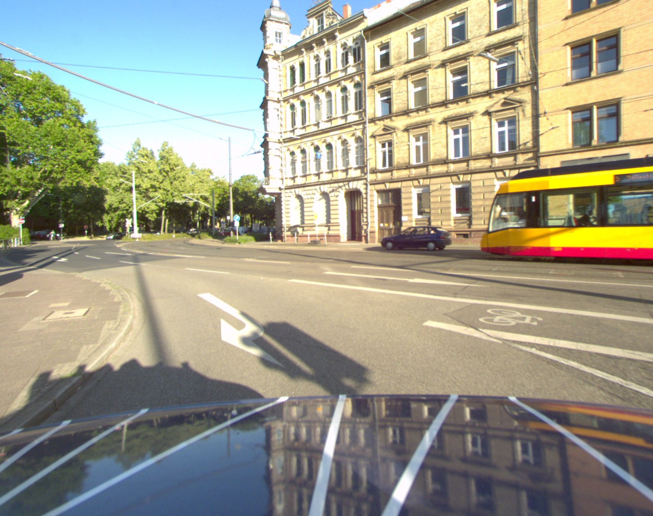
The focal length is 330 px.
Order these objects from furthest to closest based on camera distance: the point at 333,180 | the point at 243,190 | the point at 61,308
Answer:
the point at 243,190, the point at 333,180, the point at 61,308

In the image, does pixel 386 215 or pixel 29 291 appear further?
pixel 386 215

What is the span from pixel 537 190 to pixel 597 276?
3.54 meters

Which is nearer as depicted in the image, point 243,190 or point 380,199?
point 380,199

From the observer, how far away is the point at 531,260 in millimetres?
12718

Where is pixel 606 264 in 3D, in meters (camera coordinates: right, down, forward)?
(8.97, 0.20, 10.14)

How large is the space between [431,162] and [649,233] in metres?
13.3

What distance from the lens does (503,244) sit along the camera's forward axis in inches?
470

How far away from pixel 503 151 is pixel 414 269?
12663 mm

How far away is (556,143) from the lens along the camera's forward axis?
1638 centimetres

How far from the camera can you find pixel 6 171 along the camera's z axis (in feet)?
146

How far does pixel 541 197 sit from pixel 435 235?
23.8 ft

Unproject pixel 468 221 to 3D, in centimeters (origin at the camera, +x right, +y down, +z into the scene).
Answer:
(885, -227, 1992)

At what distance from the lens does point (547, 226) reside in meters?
10.7

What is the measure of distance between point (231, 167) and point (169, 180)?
32.4 m

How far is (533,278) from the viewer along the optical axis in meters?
8.80

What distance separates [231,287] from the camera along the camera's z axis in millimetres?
9406

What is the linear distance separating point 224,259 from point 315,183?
1254 cm

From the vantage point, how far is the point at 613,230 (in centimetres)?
954

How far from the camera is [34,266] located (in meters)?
17.6

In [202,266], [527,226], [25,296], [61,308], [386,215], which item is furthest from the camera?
[386,215]

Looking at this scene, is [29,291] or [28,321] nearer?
[28,321]

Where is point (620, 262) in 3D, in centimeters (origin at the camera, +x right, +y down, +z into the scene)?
(917, 13, 984)
